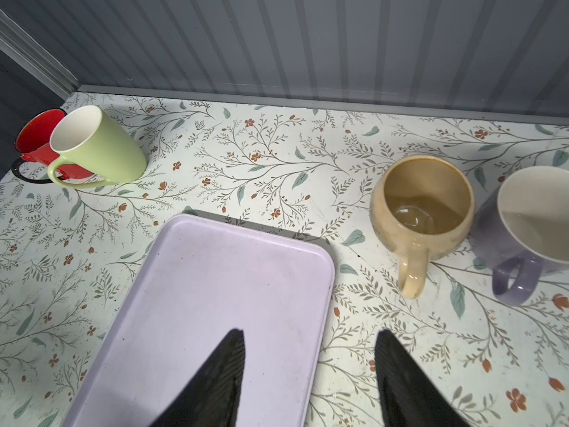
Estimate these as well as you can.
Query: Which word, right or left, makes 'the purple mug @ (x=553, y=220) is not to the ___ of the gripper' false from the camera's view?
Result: right
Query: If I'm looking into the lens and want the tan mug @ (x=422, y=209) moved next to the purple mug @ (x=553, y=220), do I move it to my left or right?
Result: left
